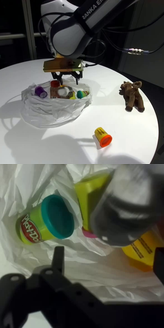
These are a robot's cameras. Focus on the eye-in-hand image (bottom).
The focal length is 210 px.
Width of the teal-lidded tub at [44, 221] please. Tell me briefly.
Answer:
It's about 4.0 cm across.
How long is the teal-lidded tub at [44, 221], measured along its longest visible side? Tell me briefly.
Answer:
I make the teal-lidded tub at [44, 221] about 6.4 cm.
